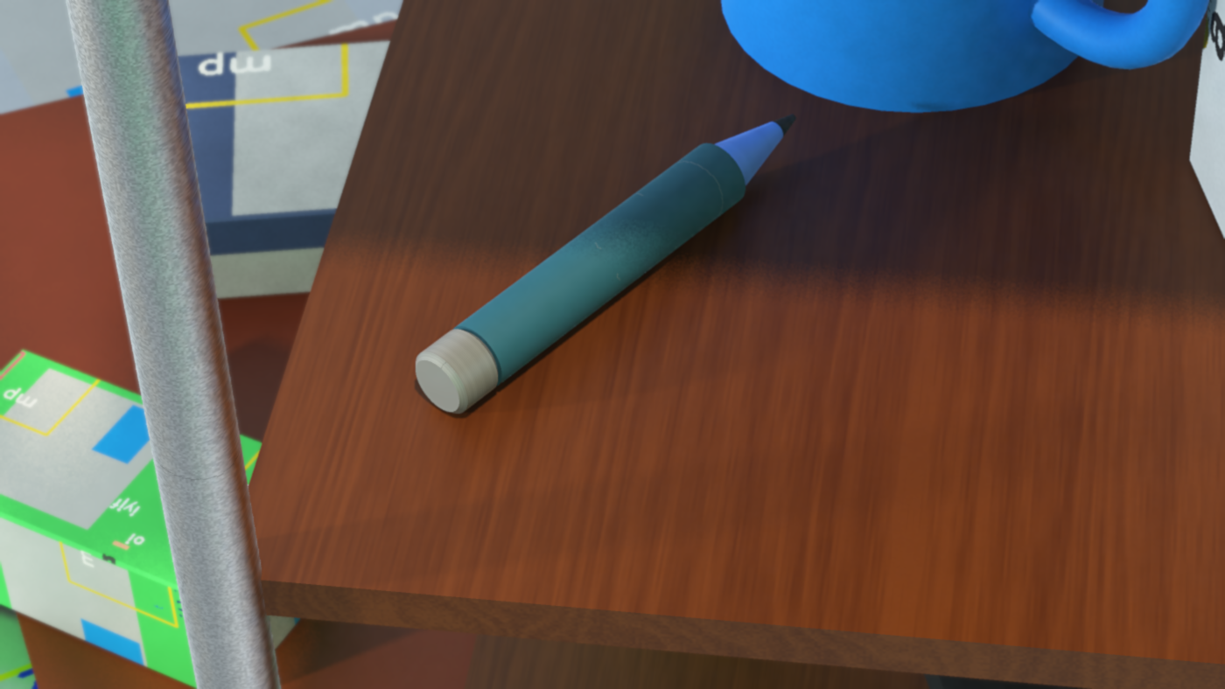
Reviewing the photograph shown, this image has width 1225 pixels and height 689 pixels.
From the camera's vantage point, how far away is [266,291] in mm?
873

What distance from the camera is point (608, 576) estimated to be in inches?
20.17

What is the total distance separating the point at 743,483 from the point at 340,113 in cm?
38.2

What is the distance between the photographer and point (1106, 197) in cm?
57.6

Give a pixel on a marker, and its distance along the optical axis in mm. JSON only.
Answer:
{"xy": [591, 268], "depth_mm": 550}

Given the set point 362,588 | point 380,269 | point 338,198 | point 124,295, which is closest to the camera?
point 124,295

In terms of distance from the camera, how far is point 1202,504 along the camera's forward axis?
0.520 m

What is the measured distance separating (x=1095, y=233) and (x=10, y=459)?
319mm

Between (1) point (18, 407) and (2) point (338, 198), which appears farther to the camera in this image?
(2) point (338, 198)

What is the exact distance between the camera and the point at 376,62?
90.1 cm

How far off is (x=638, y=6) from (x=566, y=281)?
0.094 metres

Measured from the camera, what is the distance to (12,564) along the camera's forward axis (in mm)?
778

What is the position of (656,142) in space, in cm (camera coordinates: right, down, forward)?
(0.8, -3.8, 59.1)

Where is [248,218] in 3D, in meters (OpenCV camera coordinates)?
(-0.098, -0.034, 0.855)

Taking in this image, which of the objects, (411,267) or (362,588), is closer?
(362,588)

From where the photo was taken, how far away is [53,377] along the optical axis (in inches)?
31.52

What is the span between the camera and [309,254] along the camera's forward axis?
0.865 meters

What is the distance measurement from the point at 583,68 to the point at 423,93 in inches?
1.22
